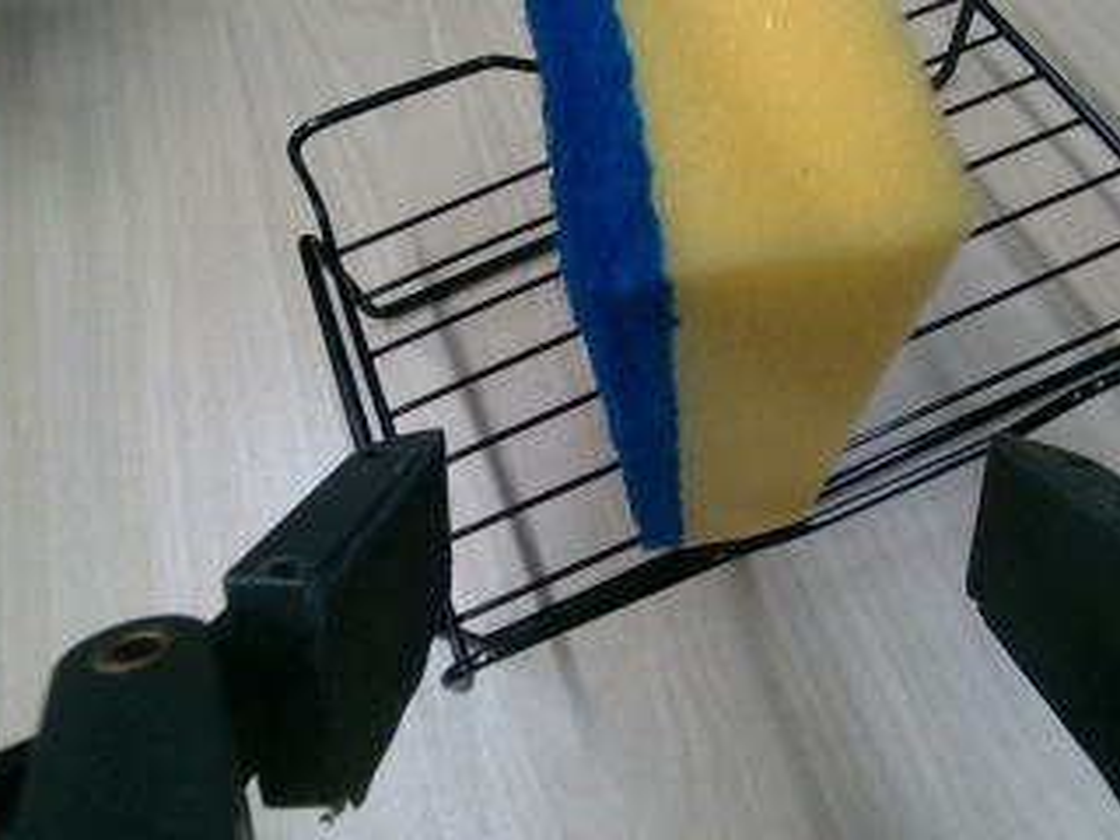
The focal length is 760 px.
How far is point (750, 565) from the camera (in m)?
0.193
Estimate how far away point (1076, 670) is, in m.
0.079
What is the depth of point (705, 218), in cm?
6.3
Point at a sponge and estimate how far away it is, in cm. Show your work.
Position in the image: (764, 201)
Endpoints: (566, 279), (968, 225)
Apparent size = √((968 - 566)² + (279 - 225)²) = 406 px
True size ≈ 3.4 cm
Distance from the camera = focal length × true size / apparent size = 760 × 3.4 / 406 = 6.4 cm
